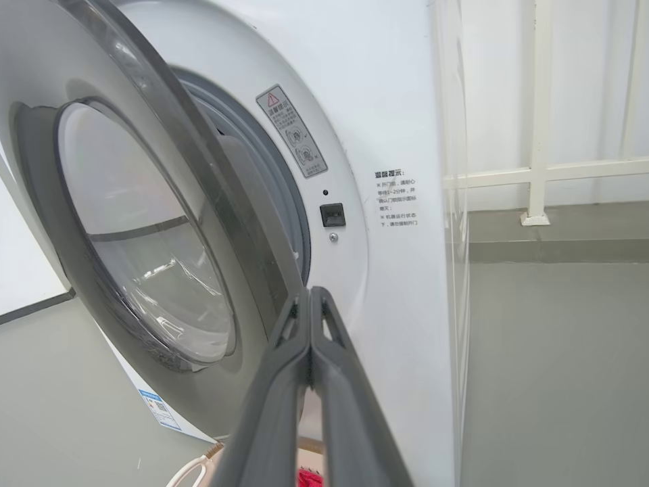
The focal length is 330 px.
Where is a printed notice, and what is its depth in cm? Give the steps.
Position in the image: (274, 102)
Endpoints: (267, 91), (319, 173)
Span in pixels = √((319 - 267)² + (173 - 91)²) = 97 px
Actual span ≈ 9.0 cm
Distance = focal length × actual span / span in pixels = 330 × 9.0 / 97 = 30.6 cm
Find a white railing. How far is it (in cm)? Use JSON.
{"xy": [541, 173], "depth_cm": 95.6}
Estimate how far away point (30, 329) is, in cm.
135.2
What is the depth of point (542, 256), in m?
0.95
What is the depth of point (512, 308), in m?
0.83
